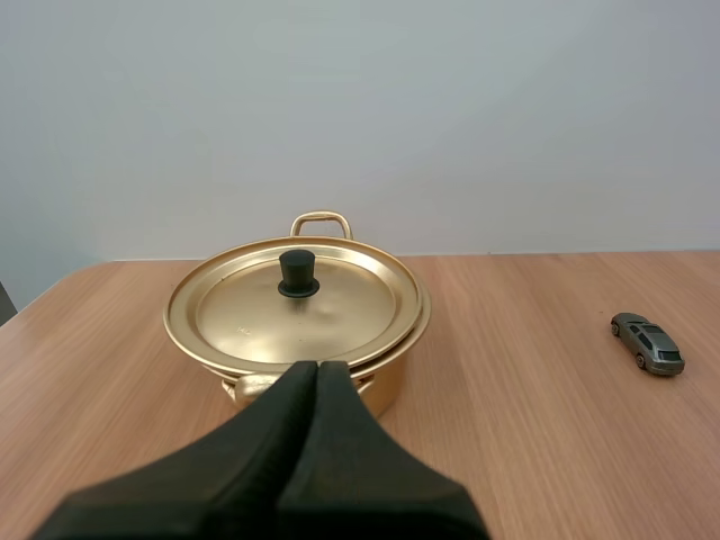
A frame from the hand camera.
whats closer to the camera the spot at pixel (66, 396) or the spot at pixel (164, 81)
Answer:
Between the spot at pixel (66, 396) and the spot at pixel (164, 81), the lens is nearest to the spot at pixel (66, 396).
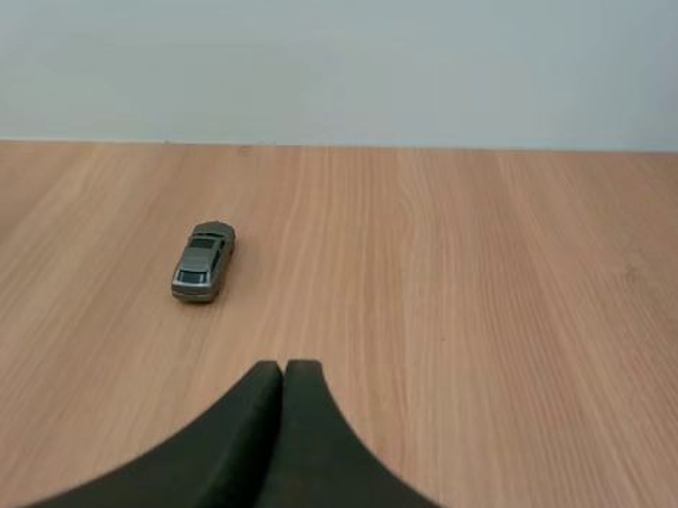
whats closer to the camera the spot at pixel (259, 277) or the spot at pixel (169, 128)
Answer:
Between the spot at pixel (259, 277) and the spot at pixel (169, 128), the lens is nearest to the spot at pixel (259, 277).
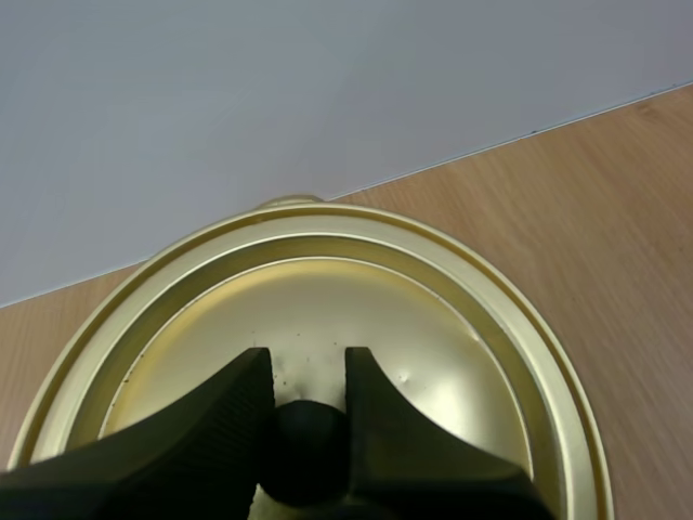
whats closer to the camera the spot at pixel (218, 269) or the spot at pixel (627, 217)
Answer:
Between the spot at pixel (218, 269) and the spot at pixel (627, 217), the lens is nearest to the spot at pixel (218, 269).
